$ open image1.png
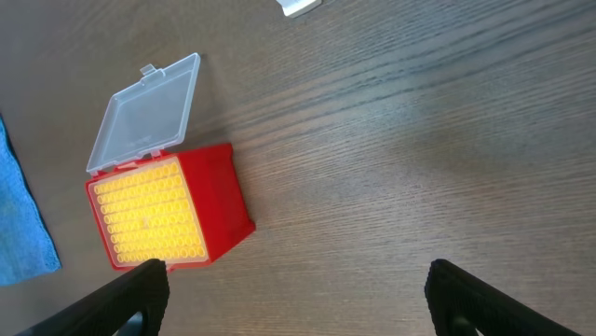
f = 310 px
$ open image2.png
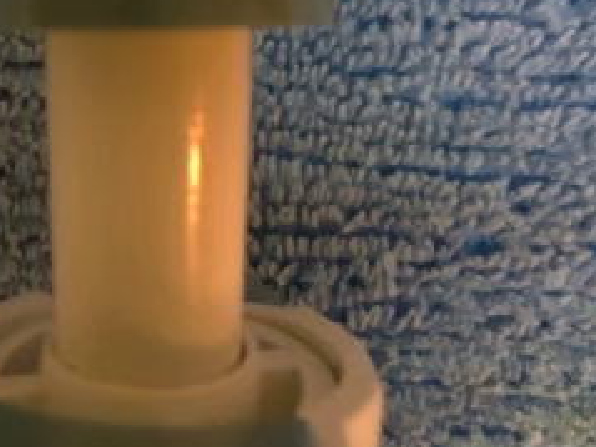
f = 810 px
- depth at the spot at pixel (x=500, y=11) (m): 0.075
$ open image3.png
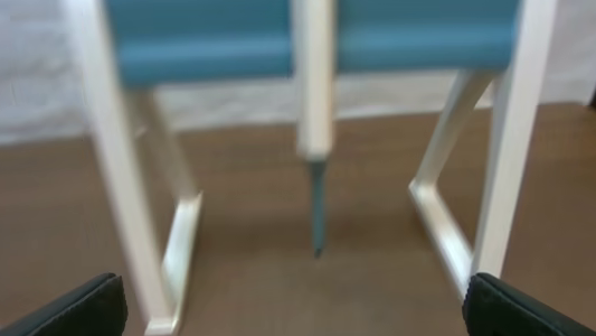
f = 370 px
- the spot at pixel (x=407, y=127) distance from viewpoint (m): 0.588
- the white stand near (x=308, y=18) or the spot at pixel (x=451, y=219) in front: white stand near (x=308, y=18)
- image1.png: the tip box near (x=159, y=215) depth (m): 0.237
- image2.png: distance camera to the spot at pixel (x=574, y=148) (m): 0.082
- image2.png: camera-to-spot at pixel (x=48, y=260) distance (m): 0.081
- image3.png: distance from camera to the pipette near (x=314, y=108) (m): 0.228
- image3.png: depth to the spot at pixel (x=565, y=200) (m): 0.447
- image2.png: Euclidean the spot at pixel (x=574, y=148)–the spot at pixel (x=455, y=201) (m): 0.011
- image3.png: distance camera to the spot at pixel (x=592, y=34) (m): 0.588
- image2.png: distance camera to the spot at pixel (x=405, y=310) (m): 0.087
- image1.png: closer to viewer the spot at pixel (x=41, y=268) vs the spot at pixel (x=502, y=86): spot at pixel (x=502, y=86)
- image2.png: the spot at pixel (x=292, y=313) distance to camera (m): 0.082
